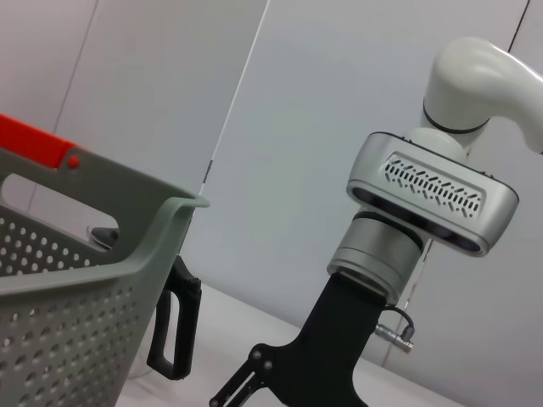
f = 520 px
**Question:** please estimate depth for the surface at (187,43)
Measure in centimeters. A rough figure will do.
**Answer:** Roughly 79 cm.

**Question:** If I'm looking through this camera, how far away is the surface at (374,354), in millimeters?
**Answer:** Around 808 mm.

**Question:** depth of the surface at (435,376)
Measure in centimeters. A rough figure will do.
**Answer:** The surface at (435,376) sits about 78 cm away.

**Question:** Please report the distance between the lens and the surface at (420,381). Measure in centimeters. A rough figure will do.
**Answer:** It's roughly 79 cm from the lens.

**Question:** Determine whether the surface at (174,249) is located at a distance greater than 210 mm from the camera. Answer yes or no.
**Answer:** yes

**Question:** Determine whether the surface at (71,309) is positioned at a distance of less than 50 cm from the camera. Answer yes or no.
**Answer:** yes

